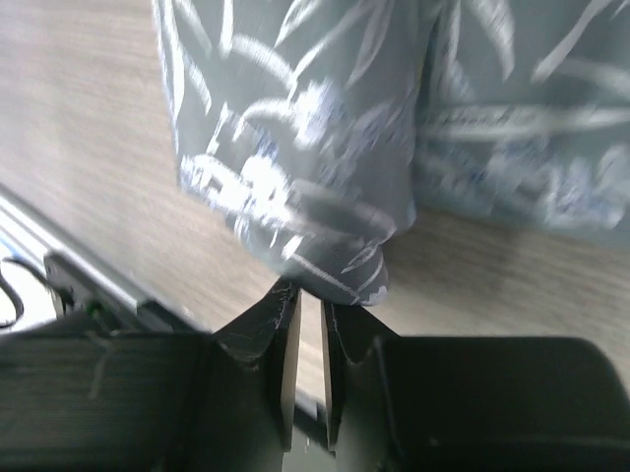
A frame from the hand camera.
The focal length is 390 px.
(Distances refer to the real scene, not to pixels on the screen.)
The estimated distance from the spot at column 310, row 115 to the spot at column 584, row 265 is 83mm.
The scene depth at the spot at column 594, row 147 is 88mm.
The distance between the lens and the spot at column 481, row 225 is 116mm.
